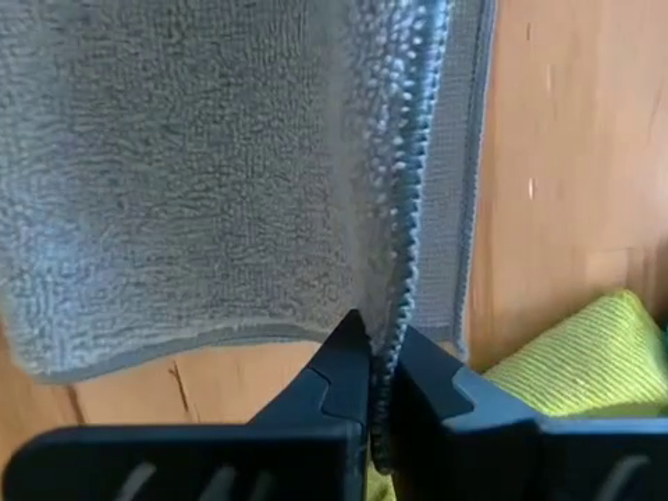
Q1. Estimate the camera's range to pixel (658, 277). Use cm.
A1. 16.7

Q2. Of pixel (489, 273) and pixel (144, 53), which has the smaller depth?
A2. pixel (144, 53)

Q3. Camera-to-pixel (497, 284) range? Use cm.
A3. 15.7

Q4. From where this photo was taken, how far away is pixel (171, 29)? Use cm.
A4. 11.9

Q5. From the camera, how far is pixel (84, 81)? Use cm.
A5. 11.9

